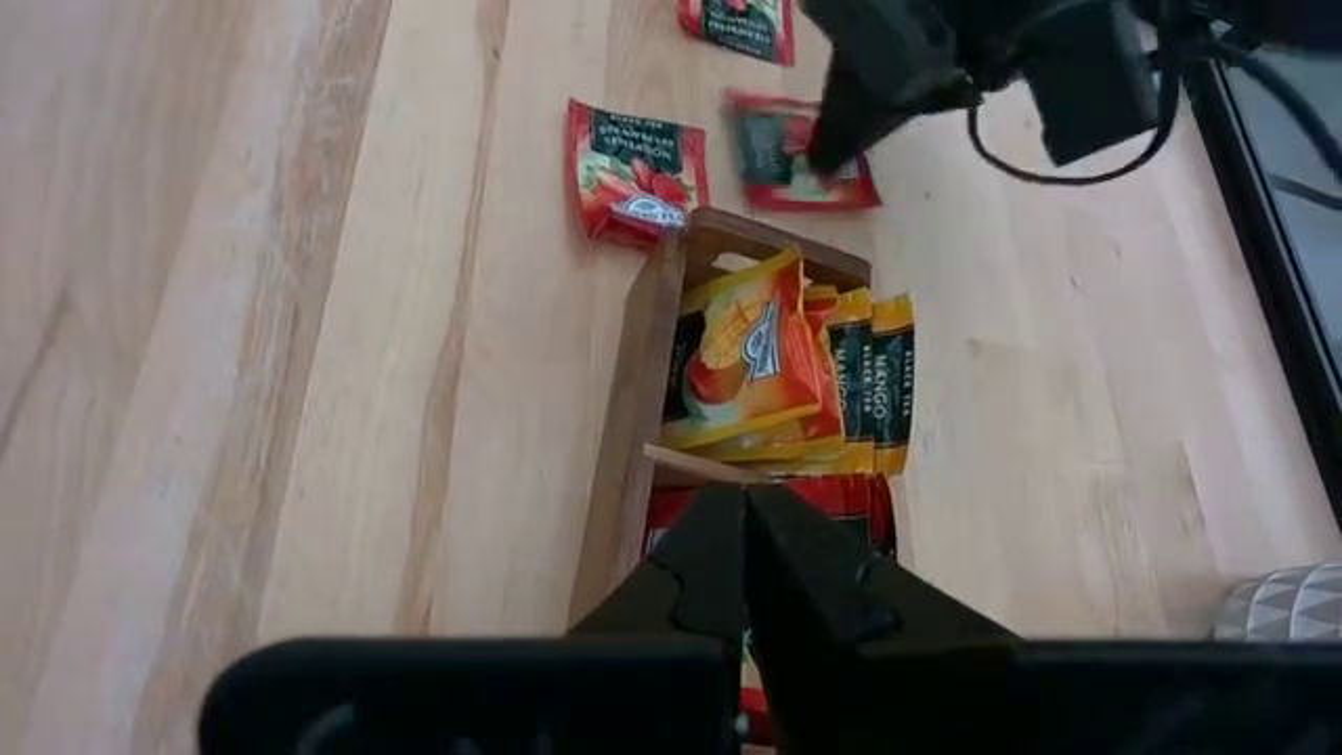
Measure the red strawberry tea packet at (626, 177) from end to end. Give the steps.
Real span ≈ 6.3 cm
Endpoints: (567, 166), (707, 194)
Apparent span = sqrt((707 - 567)^2 + (194 - 166)^2) = 143 px
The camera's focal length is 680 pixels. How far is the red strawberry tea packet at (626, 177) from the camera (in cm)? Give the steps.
Depth = focal length * real span / apparent span = 680 * 6.3 / 143 = 30.0 cm
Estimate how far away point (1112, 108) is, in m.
0.251
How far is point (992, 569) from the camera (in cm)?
29.3
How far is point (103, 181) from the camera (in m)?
0.221
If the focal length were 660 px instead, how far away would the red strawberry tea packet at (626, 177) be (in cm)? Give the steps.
Depth = focal length * real span / apparent span = 660 * 6.3 / 143 = 29.1 cm
